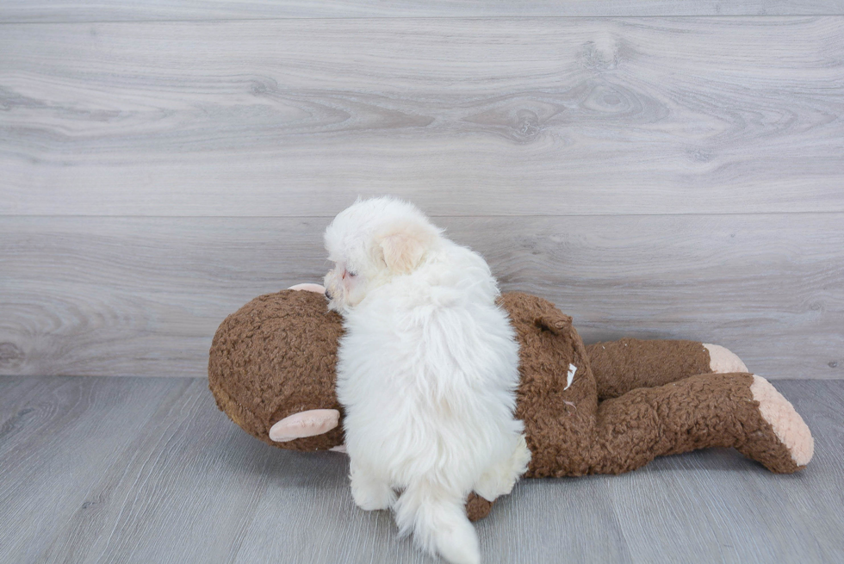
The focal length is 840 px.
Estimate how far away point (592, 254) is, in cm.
85.9
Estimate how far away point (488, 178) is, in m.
0.840
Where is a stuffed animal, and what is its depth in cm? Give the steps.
Pixel: (553, 392)
Opposite edges: (213, 362), (803, 422)
Apparent span = √((803 − 213)² + (422 − 362)²) = 593 px
Real span ≈ 51.0 cm
Depth = focal length × real span ÷ apparent span = 840 × 51.0 ÷ 593 = 72.2 cm
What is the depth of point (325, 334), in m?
0.722
